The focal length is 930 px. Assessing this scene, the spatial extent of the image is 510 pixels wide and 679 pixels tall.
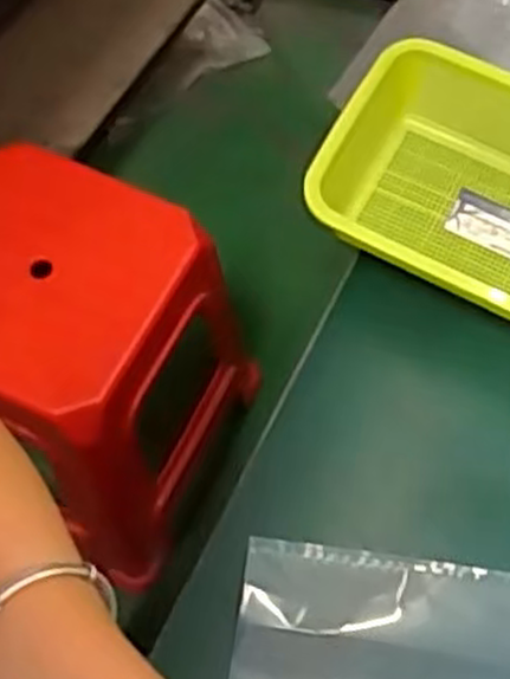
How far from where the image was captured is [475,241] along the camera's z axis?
0.758m

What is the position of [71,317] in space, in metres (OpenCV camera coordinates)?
(-0.199, -0.025, 1.017)

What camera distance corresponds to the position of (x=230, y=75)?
5.874 feet

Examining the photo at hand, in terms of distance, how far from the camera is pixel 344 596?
2.112 ft

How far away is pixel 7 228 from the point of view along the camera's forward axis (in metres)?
1.057

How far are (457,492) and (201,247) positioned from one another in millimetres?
440

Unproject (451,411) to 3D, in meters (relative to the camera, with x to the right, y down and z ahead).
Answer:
(0.155, 0.056, 0.737)

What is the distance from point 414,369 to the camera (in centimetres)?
74.8

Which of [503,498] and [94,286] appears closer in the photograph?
[503,498]

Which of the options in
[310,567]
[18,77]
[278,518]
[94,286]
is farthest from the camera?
[18,77]

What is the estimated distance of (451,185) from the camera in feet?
2.557

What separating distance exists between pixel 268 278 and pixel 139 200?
0.790m

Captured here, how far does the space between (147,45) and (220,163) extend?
30.9 centimetres

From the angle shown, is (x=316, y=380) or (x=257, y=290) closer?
(x=316, y=380)

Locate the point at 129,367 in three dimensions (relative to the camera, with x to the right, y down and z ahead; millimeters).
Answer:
(-135, 29, 1012)

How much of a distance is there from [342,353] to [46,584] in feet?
1.444

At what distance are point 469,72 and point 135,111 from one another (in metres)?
1.162

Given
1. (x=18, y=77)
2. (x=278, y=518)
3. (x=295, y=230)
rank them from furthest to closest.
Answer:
(x=295, y=230) > (x=18, y=77) > (x=278, y=518)

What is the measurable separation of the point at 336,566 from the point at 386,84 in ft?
1.258

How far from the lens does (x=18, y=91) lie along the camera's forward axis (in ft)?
4.950

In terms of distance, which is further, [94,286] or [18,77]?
[18,77]

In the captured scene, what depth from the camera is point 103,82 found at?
1.506 meters

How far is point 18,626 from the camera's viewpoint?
1.116 feet
